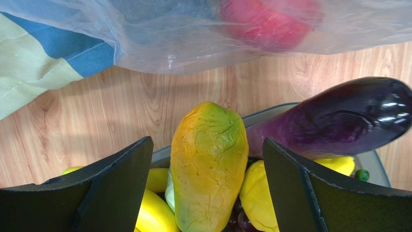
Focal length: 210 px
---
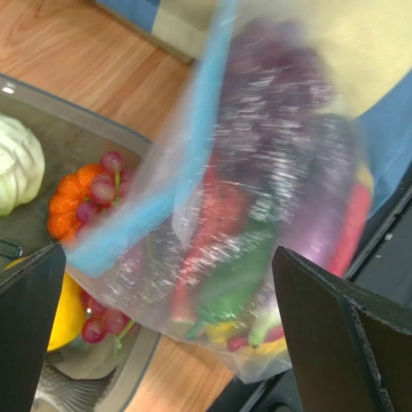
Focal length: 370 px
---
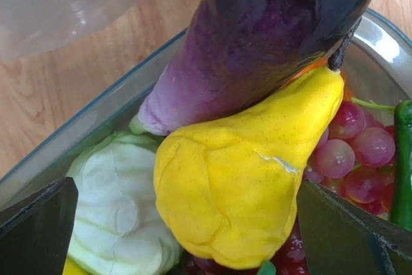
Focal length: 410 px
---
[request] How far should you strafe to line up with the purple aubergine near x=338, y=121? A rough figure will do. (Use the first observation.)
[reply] Right 8 centimeters
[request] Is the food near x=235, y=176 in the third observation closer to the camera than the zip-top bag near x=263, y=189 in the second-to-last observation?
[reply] Yes
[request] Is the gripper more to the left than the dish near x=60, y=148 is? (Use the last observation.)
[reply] No
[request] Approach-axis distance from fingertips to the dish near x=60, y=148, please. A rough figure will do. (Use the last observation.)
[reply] 6 centimeters
